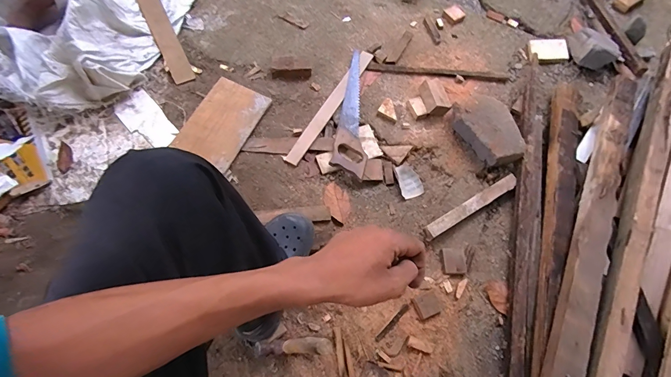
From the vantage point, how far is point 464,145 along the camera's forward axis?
3.230ft

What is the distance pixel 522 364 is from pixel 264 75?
986mm

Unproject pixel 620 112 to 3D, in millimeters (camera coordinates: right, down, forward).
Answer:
(753, -201, 921)

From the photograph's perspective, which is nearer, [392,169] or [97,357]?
[97,357]

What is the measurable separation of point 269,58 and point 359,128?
0.360 m

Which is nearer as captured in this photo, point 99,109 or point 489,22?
point 99,109

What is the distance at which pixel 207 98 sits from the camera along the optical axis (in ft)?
3.238

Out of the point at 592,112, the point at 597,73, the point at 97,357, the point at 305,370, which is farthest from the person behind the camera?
the point at 597,73

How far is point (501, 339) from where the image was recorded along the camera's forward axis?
2.552ft

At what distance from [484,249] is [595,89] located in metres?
0.658

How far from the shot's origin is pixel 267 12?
1.165 m

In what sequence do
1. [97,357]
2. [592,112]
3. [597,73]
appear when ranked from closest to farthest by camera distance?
1. [97,357]
2. [592,112]
3. [597,73]

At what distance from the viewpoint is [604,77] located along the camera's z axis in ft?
3.647

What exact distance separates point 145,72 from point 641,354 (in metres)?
1.403

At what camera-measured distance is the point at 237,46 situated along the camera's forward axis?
1087mm

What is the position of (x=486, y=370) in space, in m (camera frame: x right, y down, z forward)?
(0.328, 0.395, 0.757)

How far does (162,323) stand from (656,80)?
1302 mm

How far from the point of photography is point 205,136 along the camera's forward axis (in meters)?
0.943

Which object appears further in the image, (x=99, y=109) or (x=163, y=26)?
(x=163, y=26)

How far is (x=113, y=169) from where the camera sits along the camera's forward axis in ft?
1.090

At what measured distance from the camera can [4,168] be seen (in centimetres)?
87.5

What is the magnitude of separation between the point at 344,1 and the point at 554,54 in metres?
0.709

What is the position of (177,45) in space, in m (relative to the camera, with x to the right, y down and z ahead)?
(-0.487, -0.441, 1.076)
